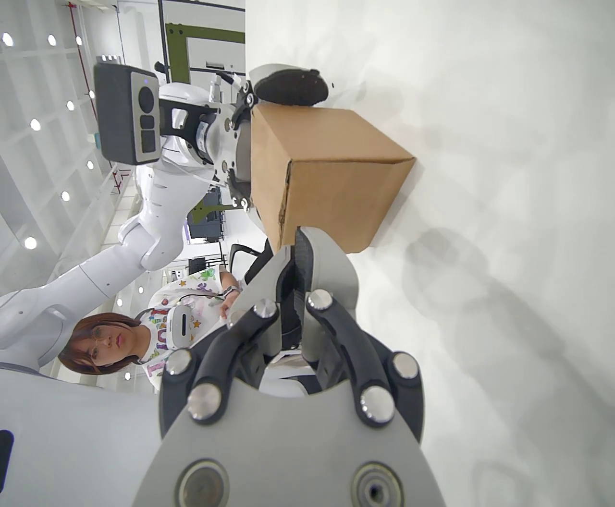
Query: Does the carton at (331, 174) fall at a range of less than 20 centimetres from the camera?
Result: yes
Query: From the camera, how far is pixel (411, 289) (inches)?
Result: 5.9 inches.
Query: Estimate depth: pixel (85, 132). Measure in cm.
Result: I'd estimate 465.6 centimetres.
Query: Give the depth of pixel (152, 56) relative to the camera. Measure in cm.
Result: Roughly 420.9 centimetres from the viewpoint.
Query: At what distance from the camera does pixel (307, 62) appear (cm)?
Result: Roughly 23.1 centimetres.
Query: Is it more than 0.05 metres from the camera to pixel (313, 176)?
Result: yes
